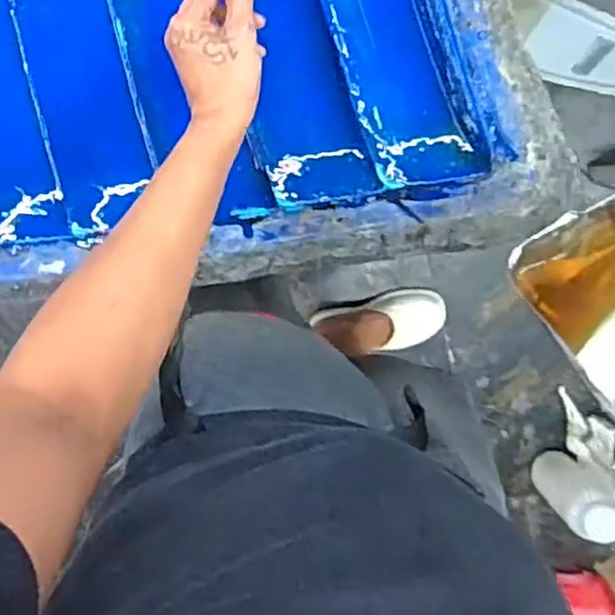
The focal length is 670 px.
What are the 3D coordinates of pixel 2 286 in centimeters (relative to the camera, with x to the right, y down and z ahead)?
(-28.5, -1.9, 60.4)

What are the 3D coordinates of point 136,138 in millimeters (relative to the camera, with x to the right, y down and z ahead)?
(-156, -155, 587)

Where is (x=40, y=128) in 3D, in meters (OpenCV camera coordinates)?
(-0.249, -0.164, 0.580)

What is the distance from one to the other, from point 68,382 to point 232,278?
28.3 centimetres

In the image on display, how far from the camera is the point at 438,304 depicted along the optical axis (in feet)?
4.738

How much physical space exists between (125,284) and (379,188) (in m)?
0.279

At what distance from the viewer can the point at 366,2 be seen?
58.2 centimetres

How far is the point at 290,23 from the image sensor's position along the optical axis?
23.04 inches

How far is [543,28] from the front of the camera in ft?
4.311

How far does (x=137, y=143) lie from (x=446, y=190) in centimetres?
27.7

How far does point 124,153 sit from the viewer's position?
588 millimetres

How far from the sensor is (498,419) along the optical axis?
5.127 ft

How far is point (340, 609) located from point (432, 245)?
389 mm

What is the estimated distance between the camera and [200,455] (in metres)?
0.460

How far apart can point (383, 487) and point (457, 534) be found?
0.039m

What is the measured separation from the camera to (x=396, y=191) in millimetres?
603

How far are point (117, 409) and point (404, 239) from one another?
332 millimetres

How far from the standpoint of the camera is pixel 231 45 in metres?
0.472
